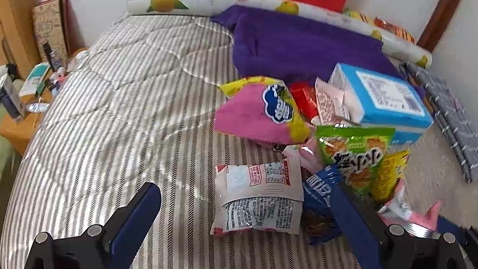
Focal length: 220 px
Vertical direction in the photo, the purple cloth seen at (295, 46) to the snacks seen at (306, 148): down.
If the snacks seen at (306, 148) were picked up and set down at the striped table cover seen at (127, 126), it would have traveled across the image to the left.
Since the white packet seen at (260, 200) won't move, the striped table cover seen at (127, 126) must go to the right in the image to meet it.
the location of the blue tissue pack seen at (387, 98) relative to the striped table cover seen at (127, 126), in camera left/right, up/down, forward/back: 29.9 centimeters to the right, 3.4 centimeters up and 2.2 centimeters forward
